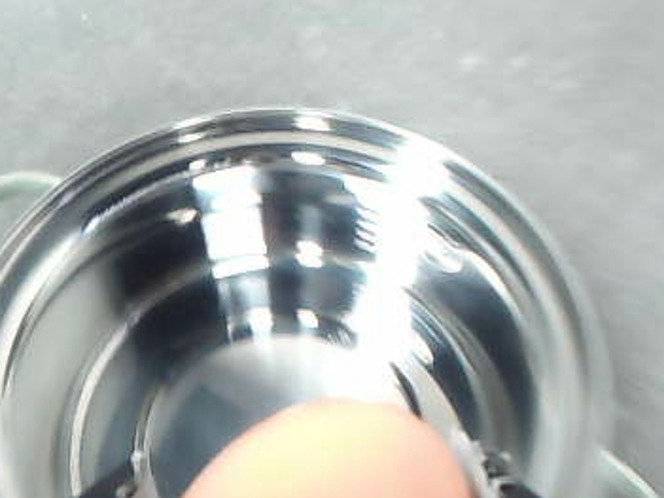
In this image, the depth of the open steamer @ (282,334) is roughly 42.7 cm.
Measured from the camera, the closer of the spot at pixel (320,421) and the spot at pixel (587,483) is the spot at pixel (320,421).
The camera sees the spot at pixel (541,347) at a depth of 32.4 cm.
